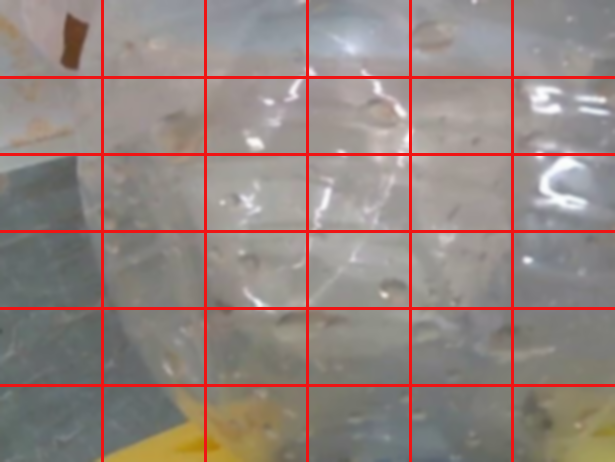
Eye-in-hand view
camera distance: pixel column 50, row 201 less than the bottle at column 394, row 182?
No
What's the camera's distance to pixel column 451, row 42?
Around 2.4 inches
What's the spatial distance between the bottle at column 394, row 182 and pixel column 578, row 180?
Around 0.6 inches
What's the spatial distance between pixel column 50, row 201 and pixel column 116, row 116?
Around 18.4 inches
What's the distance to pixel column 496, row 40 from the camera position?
Around 2.4 inches
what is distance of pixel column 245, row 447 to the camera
Around 2.7 inches
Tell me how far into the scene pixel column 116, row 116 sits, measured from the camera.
Around 2.9 inches
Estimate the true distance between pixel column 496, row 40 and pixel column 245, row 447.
Around 1.7 inches
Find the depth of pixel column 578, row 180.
Around 2.4 inches
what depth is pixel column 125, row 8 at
Around 2.9 inches
